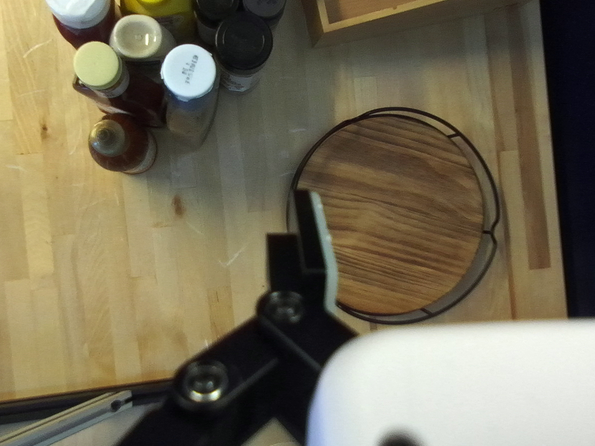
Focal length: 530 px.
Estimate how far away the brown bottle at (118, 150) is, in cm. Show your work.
Actual size ≈ 5.0 cm
Opposite edges: (105, 168), (138, 125)
Size in the image = √((138 − 105)² + (168 − 125)²) = 54 px
Depth = focal length × actual size ÷ size in the image = 530 × 5.0 ÷ 54 = 49.1 cm
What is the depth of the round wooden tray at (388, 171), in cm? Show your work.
Actual size ≈ 24.8 cm
Opposite edges: (363, 115), (438, 311)
Size in the image = √((438 − 363)² + (311 − 115)²) = 210 px
Depth = focal length × actual size ÷ size in the image = 530 × 24.8 ÷ 210 = 62.6 cm
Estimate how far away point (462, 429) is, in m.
0.066
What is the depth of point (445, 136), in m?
0.615
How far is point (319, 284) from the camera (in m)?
0.110
